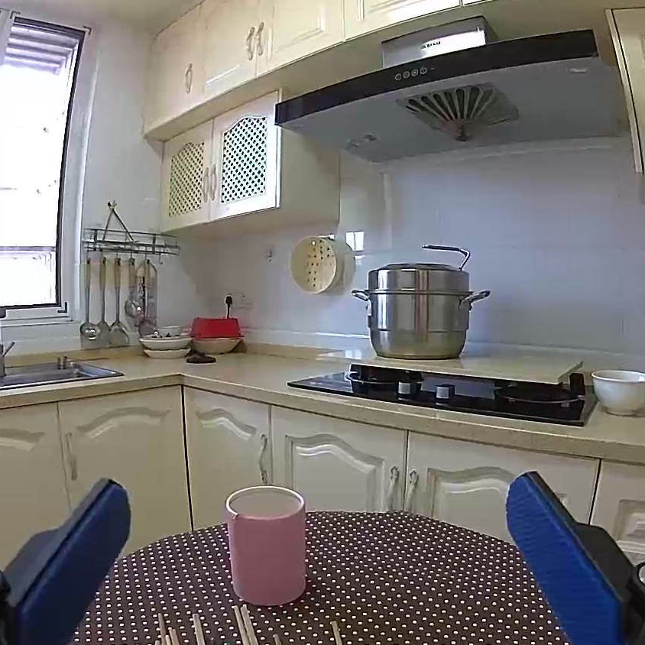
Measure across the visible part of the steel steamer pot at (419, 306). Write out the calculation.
Physical size ≈ 28.5 cm
Edges: (370, 333), (469, 288)
Apparent size = √((469 − 370)² + (333 − 288)²) = 109 px
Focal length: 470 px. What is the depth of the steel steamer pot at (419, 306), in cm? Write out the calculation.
Distance from the camera = focal length × physical size / apparent size = 470 × 28.5 / 109 = 122.9 cm
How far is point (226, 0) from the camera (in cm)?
144.3
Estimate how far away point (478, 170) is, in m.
1.35
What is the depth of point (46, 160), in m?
1.60
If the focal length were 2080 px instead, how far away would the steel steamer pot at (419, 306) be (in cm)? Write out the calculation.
Distance from the camera = focal length × physical size / apparent size = 2080 × 28.5 / 109 = 543.9 cm
